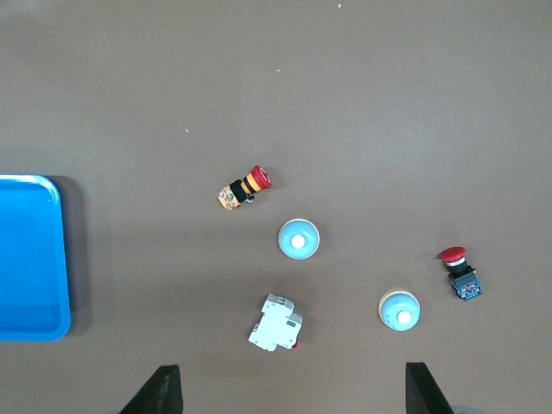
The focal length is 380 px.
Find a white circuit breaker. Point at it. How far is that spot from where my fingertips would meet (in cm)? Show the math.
Where the fingertips would meet: at (293, 370), depth ~ 16.4 cm
White circuit breaker: at (279, 326), depth ~ 58.6 cm
Ahead = object depth - fingertip depth = 58.6 - 16.4 = 42.2 cm
Right of the fingertips ~ -4.8 cm
Down from the fingertips ~ 8.6 cm
Straight-line distance = sqrt(ahead**2 + right**2 + down**2) = sqrt(42.2**2 + (-4.8)**2 + 8.6**2) = 43.3 cm
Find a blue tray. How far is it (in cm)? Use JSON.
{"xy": [34, 280], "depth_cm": 62.2}
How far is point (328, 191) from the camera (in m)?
0.593
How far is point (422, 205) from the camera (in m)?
0.592
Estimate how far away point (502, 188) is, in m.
0.584
